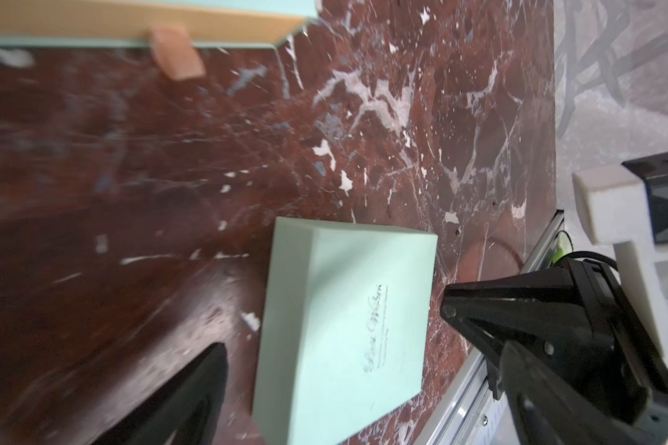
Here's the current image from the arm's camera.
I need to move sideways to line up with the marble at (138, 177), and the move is 80 mm to the left.
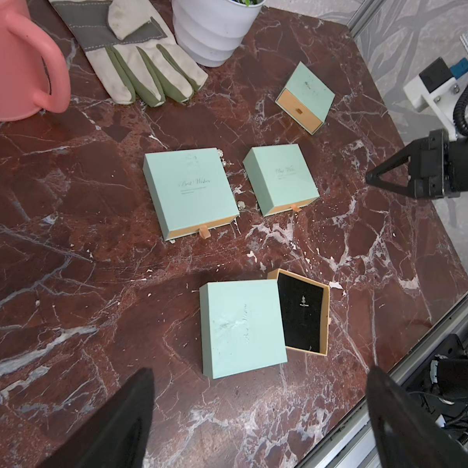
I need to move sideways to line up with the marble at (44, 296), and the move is 207 mm to the left.
